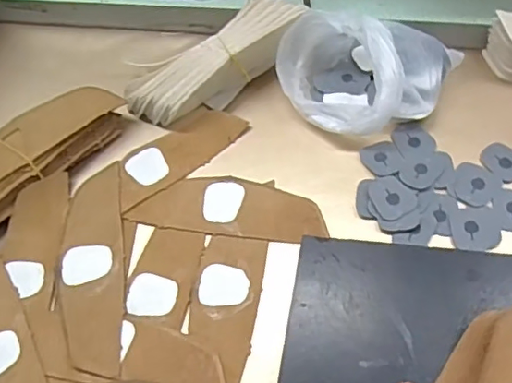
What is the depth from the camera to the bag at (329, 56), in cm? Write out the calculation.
Edges: (275, 58), (440, 93)
Real size across the view: about 15.4 cm
Size in the image = sqrt((440 - 275)^2 + (93 - 58)^2) = 169 px
Focal length: about 560 px
Depth = focal length * real size / size in the image = 560 * 15.4 / 169 = 51.0 cm
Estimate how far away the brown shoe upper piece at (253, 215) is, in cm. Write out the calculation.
Edges: (125, 214), (329, 236)
Real size across the view: about 17.7 cm
Size in the image = sqrt((329 - 125)^2 + (236 - 214)^2) = 205 px
Depth = focal length * real size / size in the image = 560 * 17.7 / 205 = 48.4 cm
